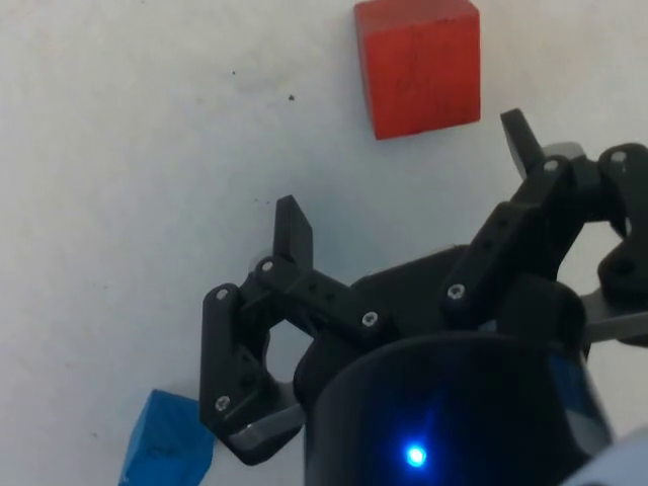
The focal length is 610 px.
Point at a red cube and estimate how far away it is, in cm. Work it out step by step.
Position in the image: (419, 45)
Endpoints: (361, 69), (479, 68)
Size in the image = sqrt((479 - 361)^2 + (69 - 68)^2) = 118 px
True size: about 5.1 cm
Distance from the camera = focal length * true size / size in the image = 610 * 5.1 / 118 = 26.4 cm
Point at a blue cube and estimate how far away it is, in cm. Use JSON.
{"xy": [169, 453], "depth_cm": 40.1}
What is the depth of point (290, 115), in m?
0.328
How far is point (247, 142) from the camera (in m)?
0.335
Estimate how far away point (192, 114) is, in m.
0.324
